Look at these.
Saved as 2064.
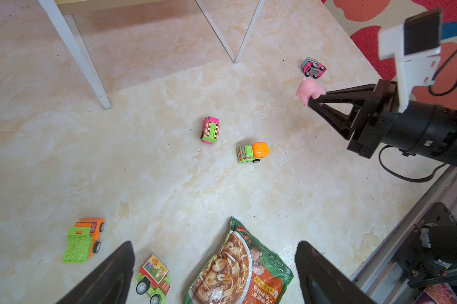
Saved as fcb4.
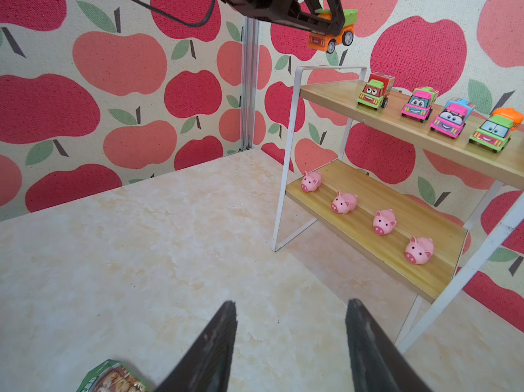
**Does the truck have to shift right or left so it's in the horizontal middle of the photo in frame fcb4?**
Left.

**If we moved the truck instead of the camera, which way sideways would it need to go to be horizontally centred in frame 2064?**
Right.

